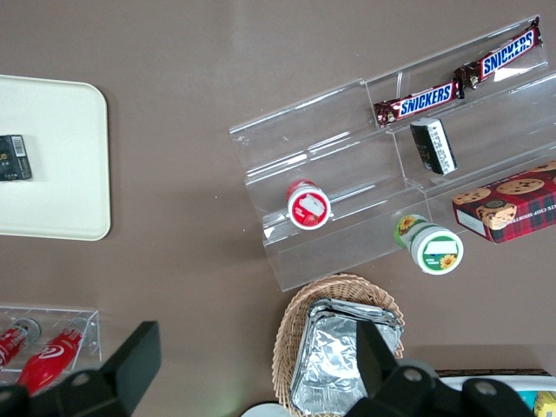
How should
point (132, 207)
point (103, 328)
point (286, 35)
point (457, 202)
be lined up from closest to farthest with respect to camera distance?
1. point (457, 202)
2. point (286, 35)
3. point (132, 207)
4. point (103, 328)

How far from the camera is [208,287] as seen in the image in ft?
2.07

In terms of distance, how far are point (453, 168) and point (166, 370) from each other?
0.62 m

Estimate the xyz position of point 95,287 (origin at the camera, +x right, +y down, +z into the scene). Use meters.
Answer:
(-0.343, 0.148, 0.632)

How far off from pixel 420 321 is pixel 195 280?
0.43m

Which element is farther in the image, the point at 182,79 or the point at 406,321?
the point at 406,321

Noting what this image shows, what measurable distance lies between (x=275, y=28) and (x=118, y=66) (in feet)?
0.82

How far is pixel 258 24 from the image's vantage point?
0.53 metres

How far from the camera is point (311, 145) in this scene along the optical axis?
56.7cm

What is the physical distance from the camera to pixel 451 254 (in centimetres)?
35.7

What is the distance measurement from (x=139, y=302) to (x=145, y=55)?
1.405 ft

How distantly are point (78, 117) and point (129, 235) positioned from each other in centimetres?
20.9

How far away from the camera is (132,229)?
60.4 cm

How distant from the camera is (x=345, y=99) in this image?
1.811 ft

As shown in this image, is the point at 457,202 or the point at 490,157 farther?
the point at 490,157

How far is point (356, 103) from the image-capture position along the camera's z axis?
55.5 cm

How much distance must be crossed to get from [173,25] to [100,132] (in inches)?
8.08

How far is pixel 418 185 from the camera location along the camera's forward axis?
0.56 meters

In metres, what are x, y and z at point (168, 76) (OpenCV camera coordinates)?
(-0.181, -0.204, 0.543)

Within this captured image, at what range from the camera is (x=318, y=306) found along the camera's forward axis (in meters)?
0.57

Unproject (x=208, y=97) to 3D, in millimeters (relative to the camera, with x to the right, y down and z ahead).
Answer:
(-120, -173, 552)

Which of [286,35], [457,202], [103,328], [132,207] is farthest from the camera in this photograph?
[103,328]
